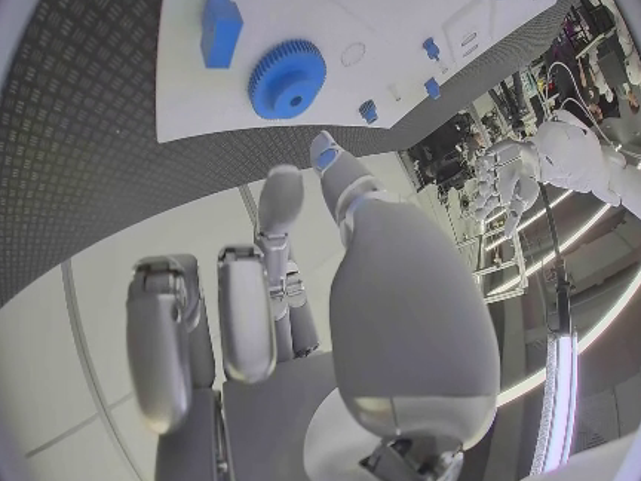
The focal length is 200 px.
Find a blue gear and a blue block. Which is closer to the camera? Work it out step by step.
Blue gear: at (288, 77), depth ≈ 12.1 cm
Blue block: at (229, 25), depth ≈ 6.0 cm
Comparison: 6.0 < 12.1
Closer: blue block
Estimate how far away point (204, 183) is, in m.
0.209
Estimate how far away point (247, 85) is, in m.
0.126
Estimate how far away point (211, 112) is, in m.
0.127
